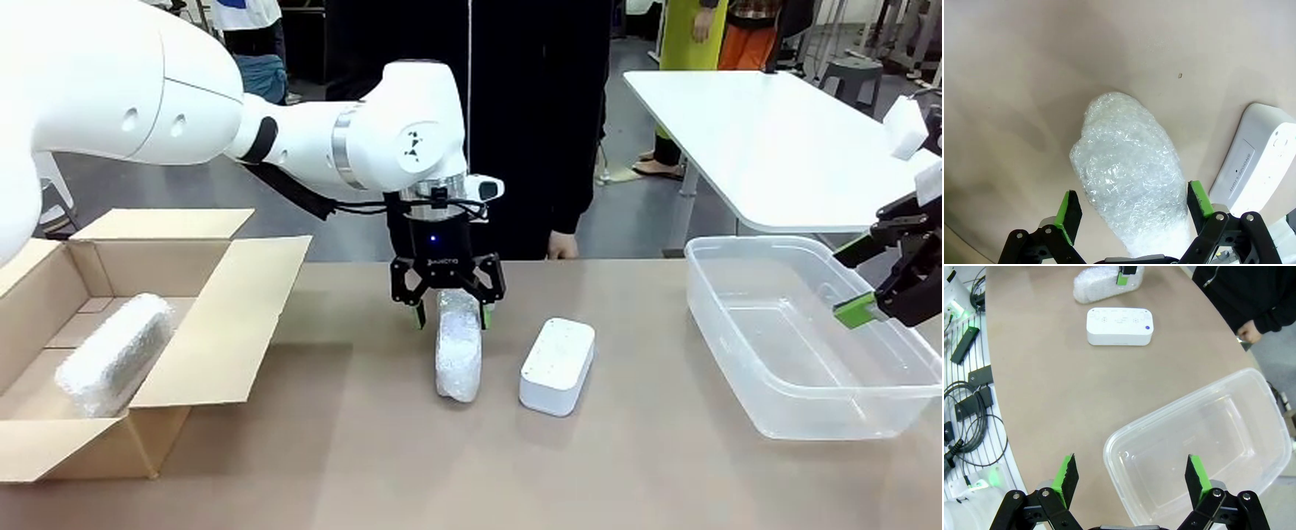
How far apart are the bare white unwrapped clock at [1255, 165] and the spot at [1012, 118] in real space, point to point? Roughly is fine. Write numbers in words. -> Twenty-two centimetres.
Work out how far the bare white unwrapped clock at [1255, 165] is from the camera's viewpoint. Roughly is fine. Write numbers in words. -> Fifteen centimetres.
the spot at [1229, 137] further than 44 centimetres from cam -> Nope.
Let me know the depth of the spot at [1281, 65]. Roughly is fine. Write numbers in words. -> Fifteen centimetres.
